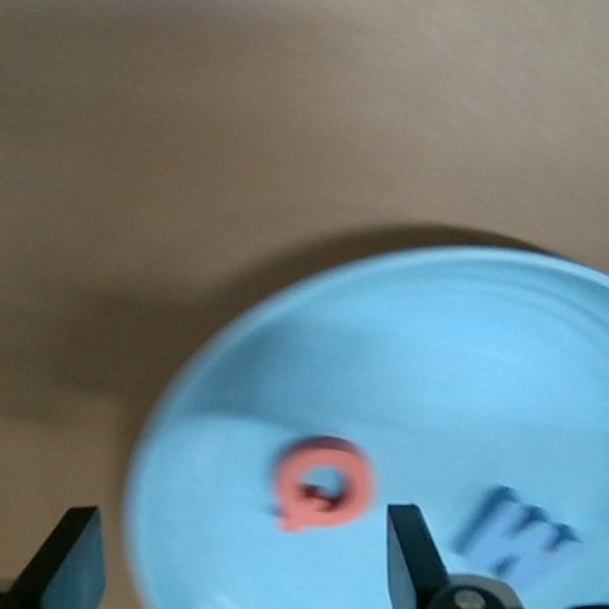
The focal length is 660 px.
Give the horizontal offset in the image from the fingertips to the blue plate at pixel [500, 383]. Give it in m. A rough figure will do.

Right: 0.08 metres.

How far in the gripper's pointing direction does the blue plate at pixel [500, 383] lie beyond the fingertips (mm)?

Around 48 millimetres.

